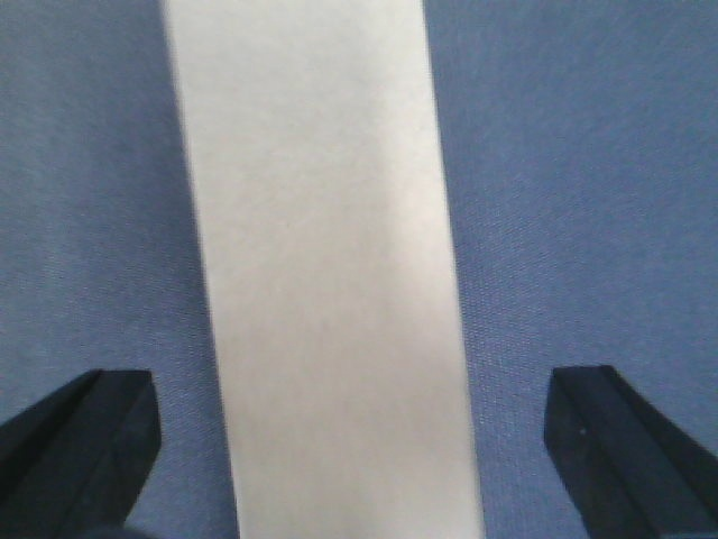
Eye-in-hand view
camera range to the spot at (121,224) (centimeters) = 27
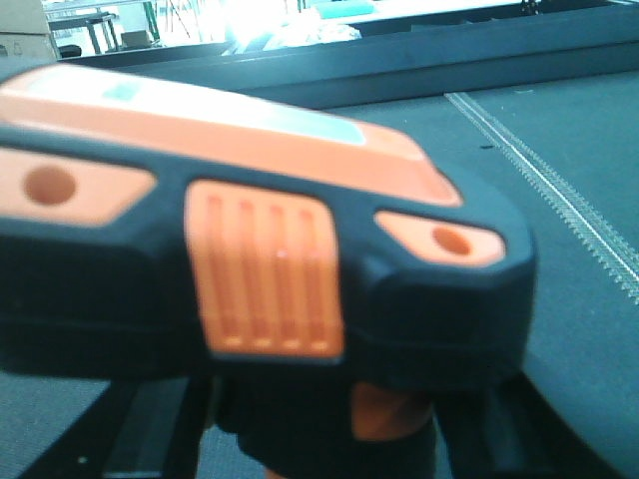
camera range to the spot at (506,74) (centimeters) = 69
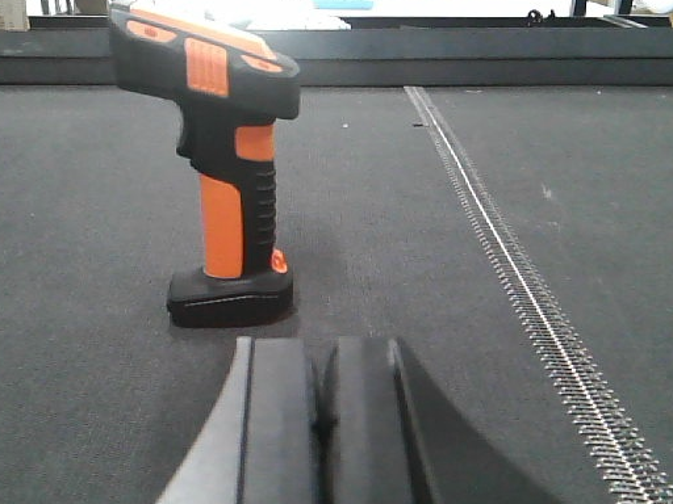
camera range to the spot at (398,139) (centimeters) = 73
